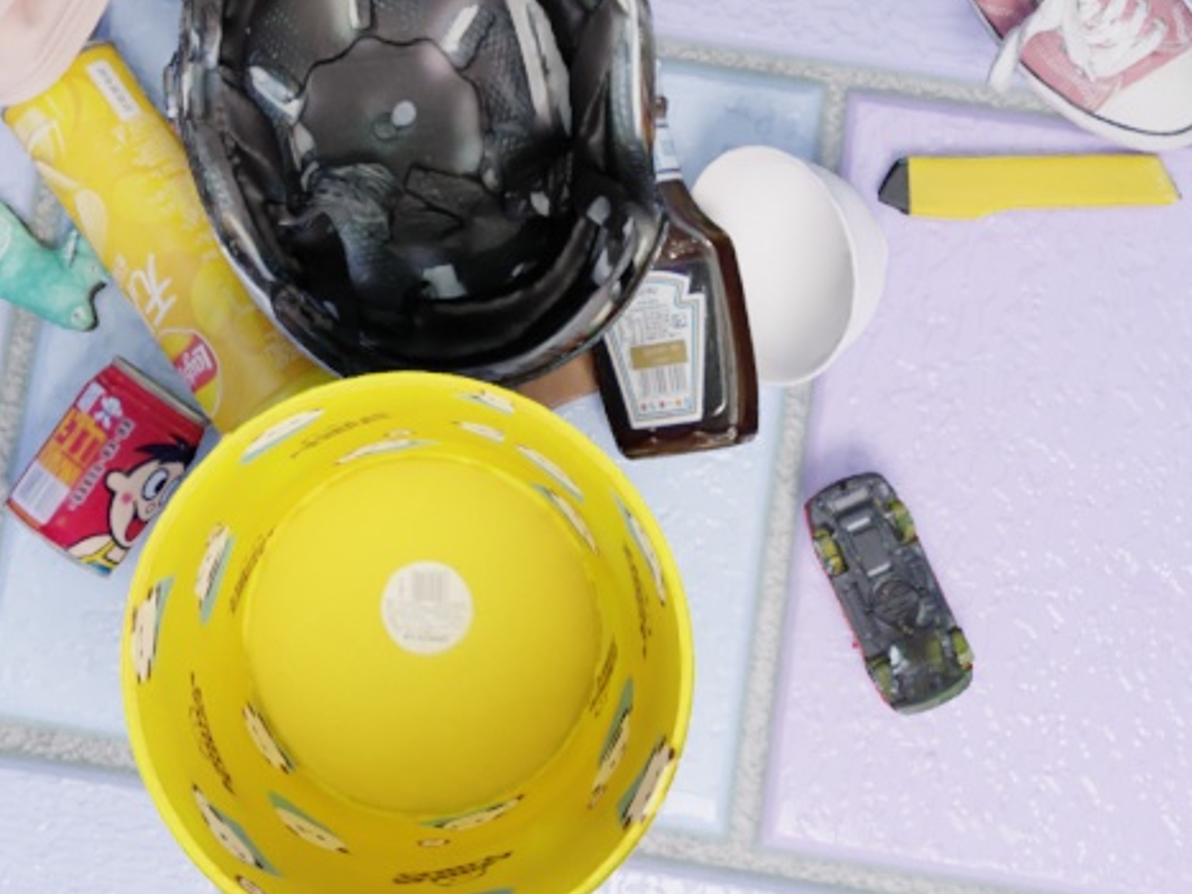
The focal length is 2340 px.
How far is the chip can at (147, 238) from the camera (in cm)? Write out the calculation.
Opposite edges: (54, 80), (270, 406)
True size parallel to the image plane: about 19.4 cm
Apparent size = sqrt((270 - 54)^2 + (406 - 80)^2) = 391 px
Distance from the camera = focal length * true size / apparent size = 2340 * 19.4 / 391 = 116.1 cm
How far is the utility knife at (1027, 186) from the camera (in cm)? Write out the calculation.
Opposite edges: (879, 188), (1175, 184)
True size parallel to the image plane: about 15.1 cm
Apparent size = sqrt((1175 - 879)^2 + (188 - 184)^2) = 296 px
Distance from the camera = focal length * true size / apparent size = 2340 * 15.1 / 296 = 119.4 cm
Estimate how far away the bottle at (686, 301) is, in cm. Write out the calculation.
Opposite edges: (660, 179), (709, 451)
True size parallel to the image plane: about 13.7 cm
Apparent size = sqrt((709 - 660)^2 + (451 - 179)^2) = 276 px
Distance from the camera = focal length * true size / apparent size = 2340 * 13.7 / 276 = 116.2 cm
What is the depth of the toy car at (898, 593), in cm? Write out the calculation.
Opposite edges: (840, 478), (941, 705)
True size parallel to the image plane: about 12.2 cm
Apparent size = sqrt((941 - 840)^2 + (705 - 478)^2) = 248 px
Distance from the camera = focal length * true size / apparent size = 2340 * 12.2 / 248 = 115.1 cm
